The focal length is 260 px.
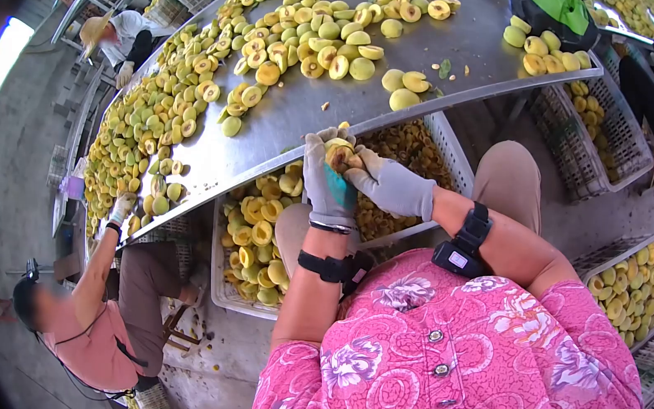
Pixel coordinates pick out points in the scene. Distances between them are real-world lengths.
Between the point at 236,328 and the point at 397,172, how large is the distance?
41.35 inches

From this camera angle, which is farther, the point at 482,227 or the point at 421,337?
the point at 482,227

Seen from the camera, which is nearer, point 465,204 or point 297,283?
point 465,204

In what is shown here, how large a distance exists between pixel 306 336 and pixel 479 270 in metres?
0.259

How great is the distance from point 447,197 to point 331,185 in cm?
15.9

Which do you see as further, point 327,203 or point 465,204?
point 327,203

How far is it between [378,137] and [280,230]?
20.52 inches

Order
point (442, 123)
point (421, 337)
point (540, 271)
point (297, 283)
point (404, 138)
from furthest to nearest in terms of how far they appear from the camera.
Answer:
point (404, 138), point (442, 123), point (297, 283), point (540, 271), point (421, 337)

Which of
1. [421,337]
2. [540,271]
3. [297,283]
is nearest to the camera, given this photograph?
[421,337]

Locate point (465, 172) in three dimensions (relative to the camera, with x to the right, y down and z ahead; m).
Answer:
(0.345, -0.084, 0.570)

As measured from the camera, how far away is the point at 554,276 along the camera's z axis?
0.709 feet

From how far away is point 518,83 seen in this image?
0.360 m

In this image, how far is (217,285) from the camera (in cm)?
77.2

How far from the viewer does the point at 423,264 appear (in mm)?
336

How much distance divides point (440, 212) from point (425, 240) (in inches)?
25.38

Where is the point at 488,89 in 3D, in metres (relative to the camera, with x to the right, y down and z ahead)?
(0.310, -0.229, 0.387)

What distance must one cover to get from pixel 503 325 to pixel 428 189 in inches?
7.65

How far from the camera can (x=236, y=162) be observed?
63.2 centimetres

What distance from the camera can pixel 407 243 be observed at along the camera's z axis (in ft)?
2.869

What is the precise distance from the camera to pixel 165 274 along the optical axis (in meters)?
0.869

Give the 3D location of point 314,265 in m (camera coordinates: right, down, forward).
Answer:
(-0.019, 0.087, 0.358)

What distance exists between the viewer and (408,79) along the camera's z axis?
0.471 metres

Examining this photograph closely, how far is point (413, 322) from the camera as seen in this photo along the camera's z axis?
0.794ft
